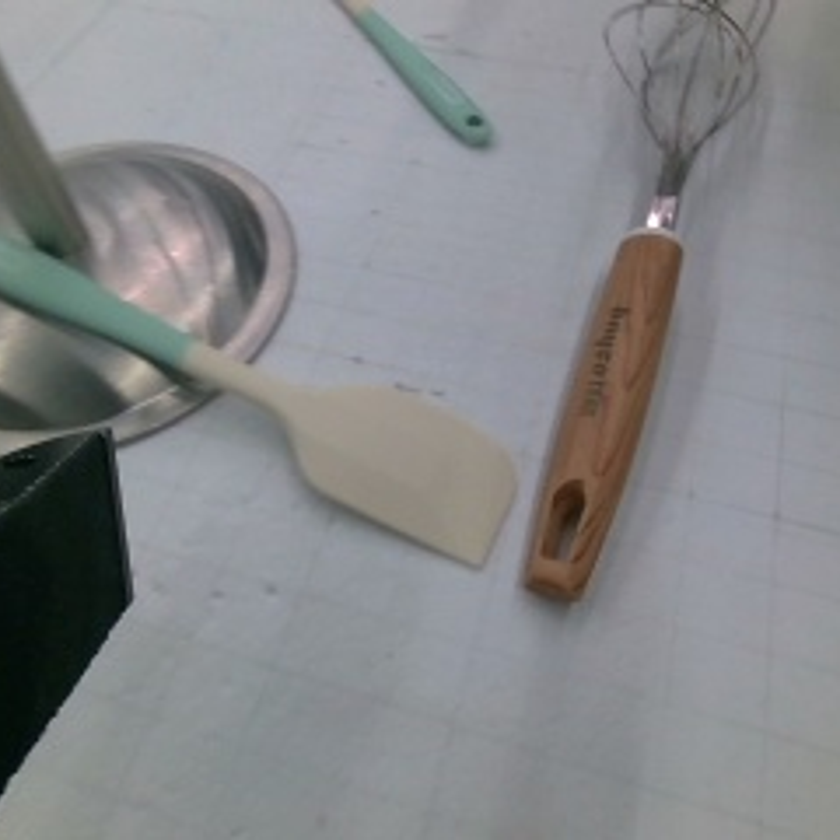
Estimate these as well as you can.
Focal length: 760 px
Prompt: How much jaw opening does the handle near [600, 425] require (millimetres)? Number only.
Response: 22

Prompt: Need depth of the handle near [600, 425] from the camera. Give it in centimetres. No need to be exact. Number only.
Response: 21

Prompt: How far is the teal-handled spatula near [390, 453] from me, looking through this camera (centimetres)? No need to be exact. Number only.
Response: 22

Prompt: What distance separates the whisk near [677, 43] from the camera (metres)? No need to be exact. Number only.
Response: 0.34

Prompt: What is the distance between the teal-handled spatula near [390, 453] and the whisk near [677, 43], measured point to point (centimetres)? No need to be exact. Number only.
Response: 25

